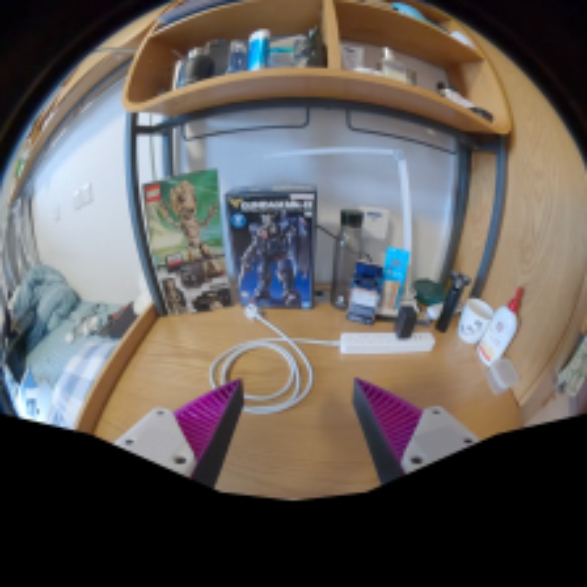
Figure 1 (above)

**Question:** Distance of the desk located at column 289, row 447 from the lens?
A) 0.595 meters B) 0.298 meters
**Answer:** B)

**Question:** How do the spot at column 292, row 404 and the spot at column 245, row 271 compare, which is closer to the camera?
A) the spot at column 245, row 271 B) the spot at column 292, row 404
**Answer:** B)

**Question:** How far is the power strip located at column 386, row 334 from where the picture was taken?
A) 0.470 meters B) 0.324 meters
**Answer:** A)

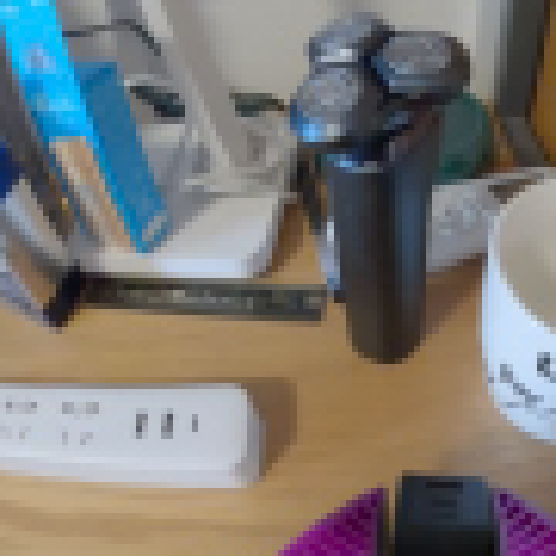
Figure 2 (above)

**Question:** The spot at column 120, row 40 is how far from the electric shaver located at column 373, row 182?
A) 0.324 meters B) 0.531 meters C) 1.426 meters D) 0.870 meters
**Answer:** A)

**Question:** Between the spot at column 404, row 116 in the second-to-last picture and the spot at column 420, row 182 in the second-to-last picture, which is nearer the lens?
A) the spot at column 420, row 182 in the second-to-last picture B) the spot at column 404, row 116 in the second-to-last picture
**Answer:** B)

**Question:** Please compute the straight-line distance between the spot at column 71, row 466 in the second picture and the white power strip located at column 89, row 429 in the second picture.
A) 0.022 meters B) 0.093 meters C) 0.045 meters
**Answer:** A)

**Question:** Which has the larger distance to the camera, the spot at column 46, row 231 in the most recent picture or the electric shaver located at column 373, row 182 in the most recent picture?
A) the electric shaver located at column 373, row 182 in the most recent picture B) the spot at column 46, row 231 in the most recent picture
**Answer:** B)

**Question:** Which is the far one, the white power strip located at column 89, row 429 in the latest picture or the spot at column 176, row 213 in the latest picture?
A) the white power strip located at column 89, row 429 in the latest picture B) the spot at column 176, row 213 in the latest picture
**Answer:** B)

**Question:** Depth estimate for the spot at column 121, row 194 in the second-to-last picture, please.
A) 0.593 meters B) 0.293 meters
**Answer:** A)

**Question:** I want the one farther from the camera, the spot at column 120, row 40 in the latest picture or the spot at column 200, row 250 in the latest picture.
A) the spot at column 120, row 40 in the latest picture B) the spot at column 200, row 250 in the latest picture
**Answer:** A)

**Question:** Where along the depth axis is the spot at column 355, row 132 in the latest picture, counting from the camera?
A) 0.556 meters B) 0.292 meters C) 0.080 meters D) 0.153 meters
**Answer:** D)

